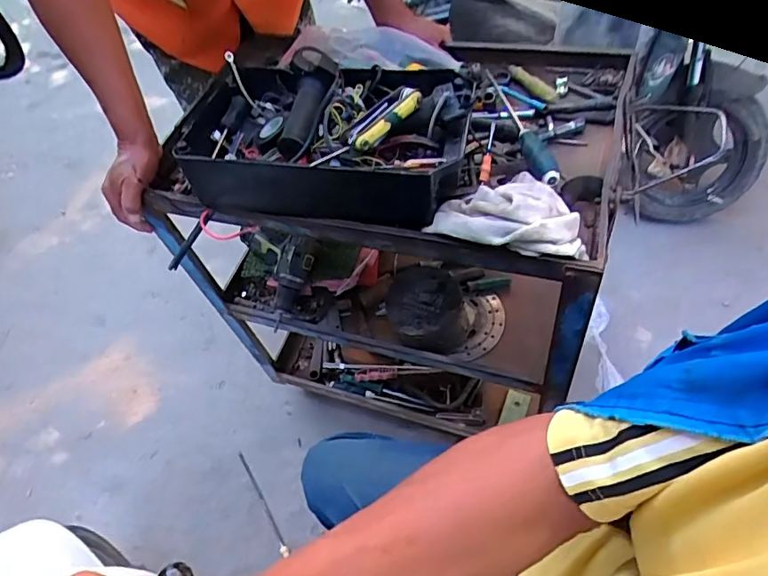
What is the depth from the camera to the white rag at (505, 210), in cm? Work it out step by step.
Edge pixels: (432, 221), (588, 257)
Real size across the line of sight ≈ 18.3 cm
Apparent size = √((588 - 432)² + (257 - 221)²) = 160 px
Focal length ≈ 530 px
Depth = focal length · real size / apparent size = 530 · 18.3 / 160 = 60.6 cm
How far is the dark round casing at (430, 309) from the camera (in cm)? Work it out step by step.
Edge pixels: (425, 266), (425, 351)
Real size across the line of sight ≈ 13.6 cm
Apparent size = 351 - 266 = 85 px
Depth = focal length · real size / apparent size = 530 · 13.6 / 85 = 84.8 cm
